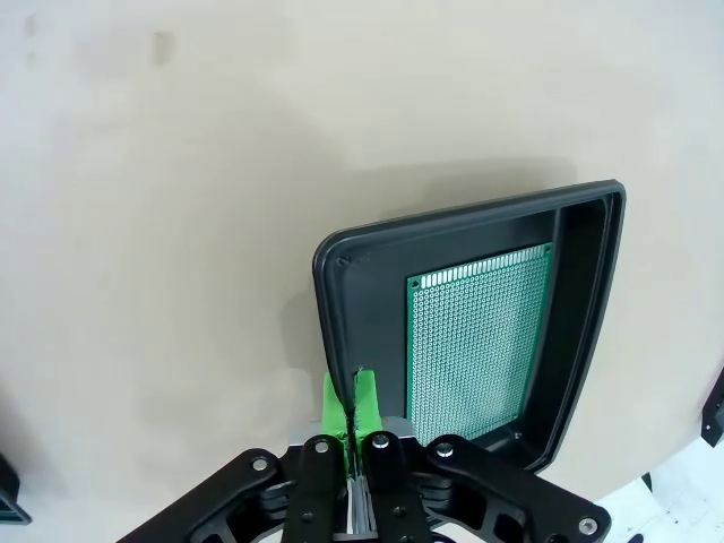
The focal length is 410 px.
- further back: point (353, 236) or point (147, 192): point (147, 192)
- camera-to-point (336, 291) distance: 11.3 cm
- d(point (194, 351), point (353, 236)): 9.6 cm
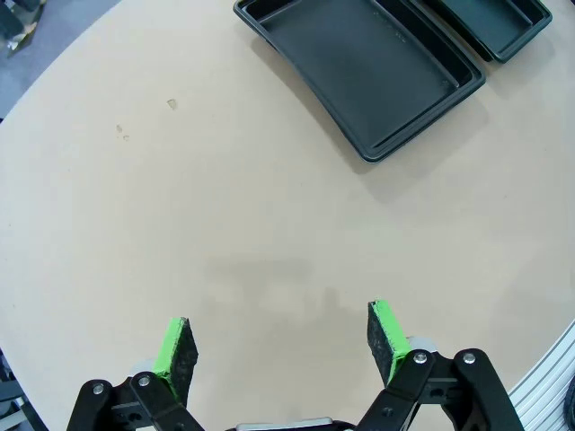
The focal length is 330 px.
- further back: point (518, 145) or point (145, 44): point (145, 44)
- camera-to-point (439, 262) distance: 24.0 cm
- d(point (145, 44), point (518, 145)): 38.2 cm
